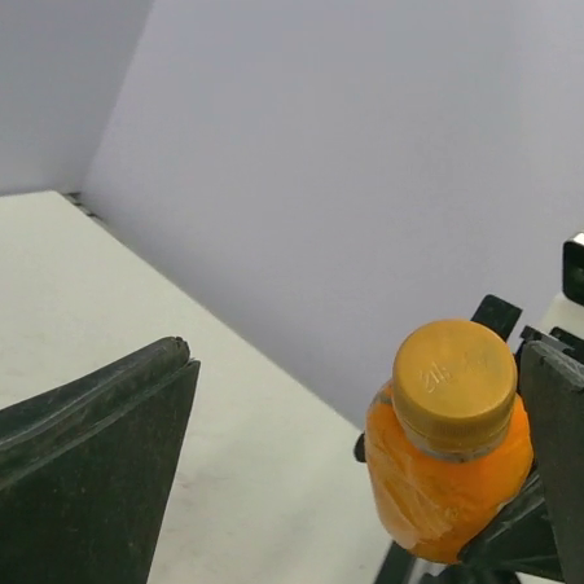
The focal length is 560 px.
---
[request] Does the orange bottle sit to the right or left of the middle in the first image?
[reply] right
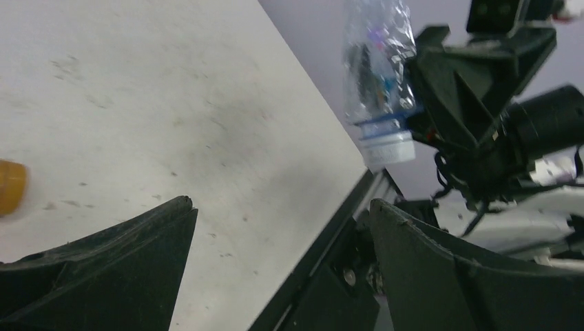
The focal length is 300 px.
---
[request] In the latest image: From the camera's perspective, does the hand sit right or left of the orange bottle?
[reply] right
